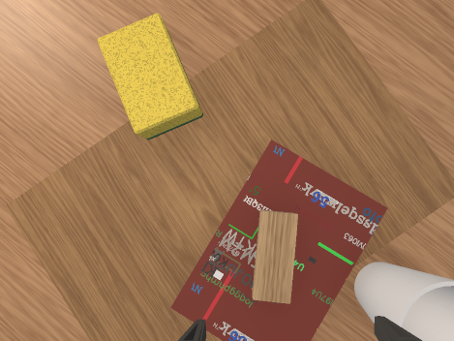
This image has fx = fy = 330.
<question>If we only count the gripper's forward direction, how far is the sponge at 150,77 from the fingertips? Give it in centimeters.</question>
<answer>19.1 centimeters</answer>
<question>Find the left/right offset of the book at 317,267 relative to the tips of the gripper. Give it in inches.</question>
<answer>right 2.0 inches</answer>
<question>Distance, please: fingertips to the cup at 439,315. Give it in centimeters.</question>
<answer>20.5 centimeters</answer>
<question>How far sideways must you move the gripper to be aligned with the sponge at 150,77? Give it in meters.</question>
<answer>left 0.105 meters</answer>
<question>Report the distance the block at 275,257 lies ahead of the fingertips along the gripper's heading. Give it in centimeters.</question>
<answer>15.4 centimeters</answer>
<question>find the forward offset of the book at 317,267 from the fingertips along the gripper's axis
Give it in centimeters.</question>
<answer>16.9 centimeters</answer>
